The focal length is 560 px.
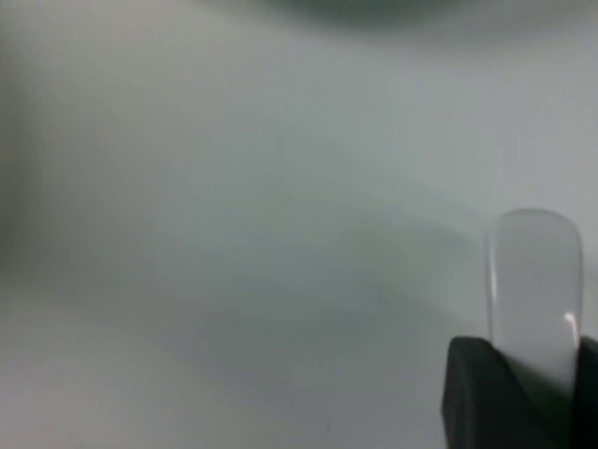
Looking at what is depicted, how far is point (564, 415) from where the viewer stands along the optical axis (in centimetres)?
9.6

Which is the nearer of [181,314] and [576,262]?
[576,262]

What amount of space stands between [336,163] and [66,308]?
0.082m

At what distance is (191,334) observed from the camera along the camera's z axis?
15.3 centimetres

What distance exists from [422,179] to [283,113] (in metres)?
0.039

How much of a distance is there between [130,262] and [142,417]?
0.142 ft

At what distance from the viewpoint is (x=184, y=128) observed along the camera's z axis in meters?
0.145

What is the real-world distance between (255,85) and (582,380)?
9.8cm

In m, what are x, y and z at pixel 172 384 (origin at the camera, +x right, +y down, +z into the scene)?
(-0.035, 0.044, 0.155)

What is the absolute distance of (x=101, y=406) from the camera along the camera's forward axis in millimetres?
156

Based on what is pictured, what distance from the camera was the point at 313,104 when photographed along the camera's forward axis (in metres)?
0.143

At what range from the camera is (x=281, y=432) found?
0.155 m

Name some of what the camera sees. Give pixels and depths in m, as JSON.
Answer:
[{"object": "spoon", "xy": [533, 294], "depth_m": 0.097}]

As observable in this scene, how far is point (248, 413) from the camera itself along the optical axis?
155 millimetres

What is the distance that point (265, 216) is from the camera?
0.148 metres

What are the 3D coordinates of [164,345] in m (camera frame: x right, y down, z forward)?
(-0.036, 0.033, 0.153)

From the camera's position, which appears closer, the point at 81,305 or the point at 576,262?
the point at 576,262
